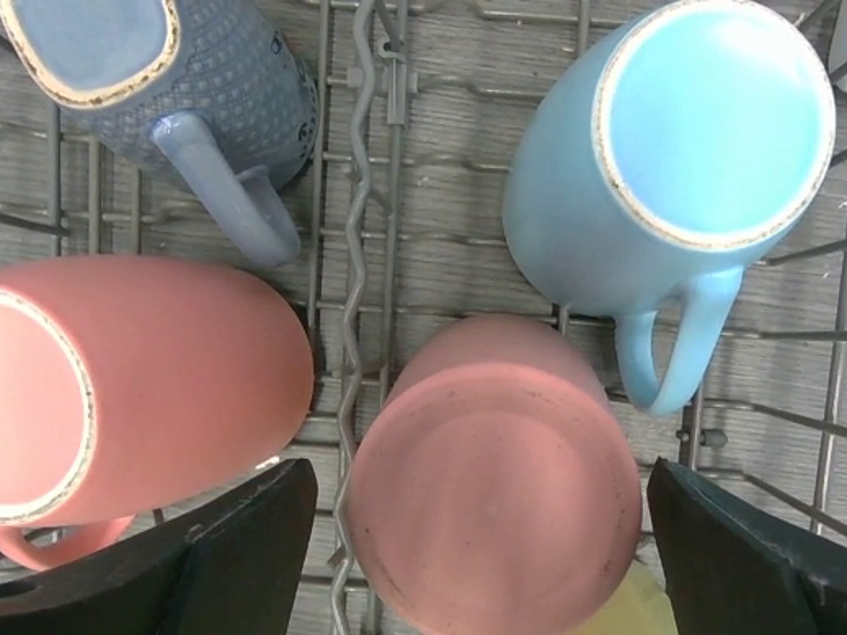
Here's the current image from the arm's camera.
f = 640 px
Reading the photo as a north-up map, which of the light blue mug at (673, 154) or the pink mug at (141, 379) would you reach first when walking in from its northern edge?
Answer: the light blue mug
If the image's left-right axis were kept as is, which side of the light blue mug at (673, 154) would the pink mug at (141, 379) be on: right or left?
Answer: left
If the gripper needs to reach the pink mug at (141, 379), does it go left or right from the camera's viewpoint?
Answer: left
